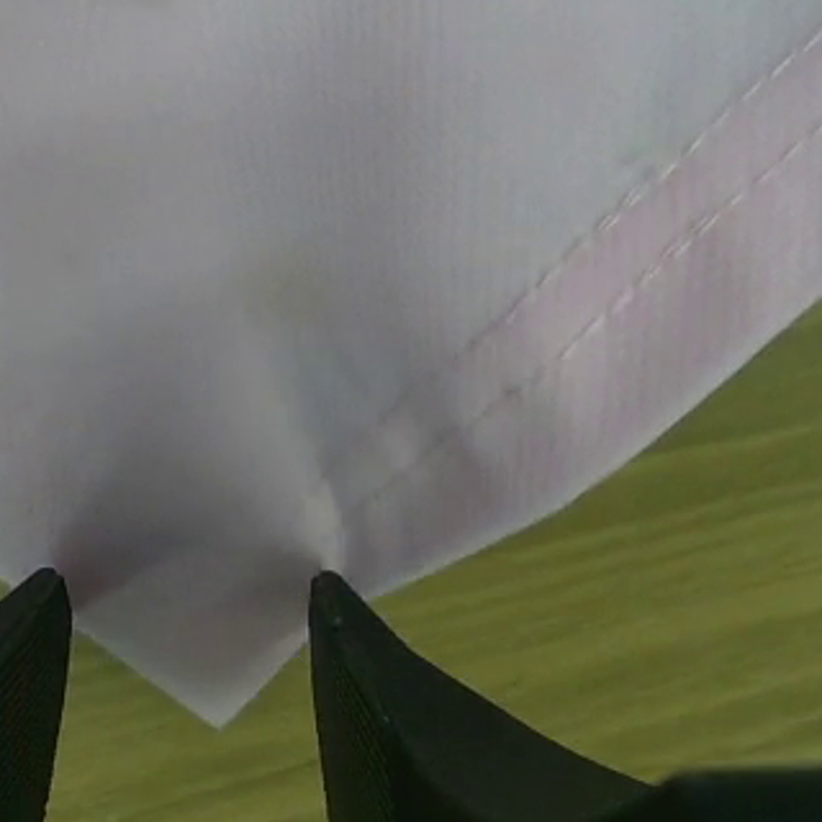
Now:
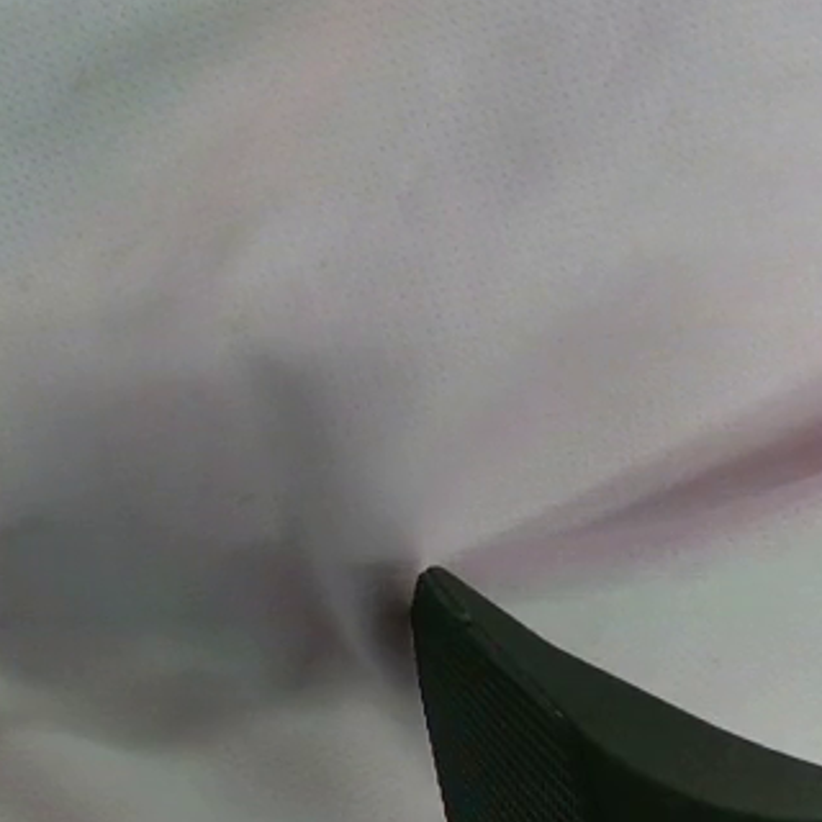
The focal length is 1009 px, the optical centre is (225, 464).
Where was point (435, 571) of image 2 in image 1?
on the gripper
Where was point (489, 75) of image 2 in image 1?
out of view
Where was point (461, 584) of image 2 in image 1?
on the gripper
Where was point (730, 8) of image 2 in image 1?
out of view
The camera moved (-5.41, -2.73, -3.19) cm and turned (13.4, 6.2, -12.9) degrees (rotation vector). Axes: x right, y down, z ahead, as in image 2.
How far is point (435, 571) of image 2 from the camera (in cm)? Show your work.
Same point in image 1: it moves with the camera, so can't triangulate
Estimated depth ~ 14.9 cm
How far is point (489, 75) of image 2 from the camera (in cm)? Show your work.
Same point in image 1: out of view, so can't triangulate
Estimated depth ~ 13.2 cm
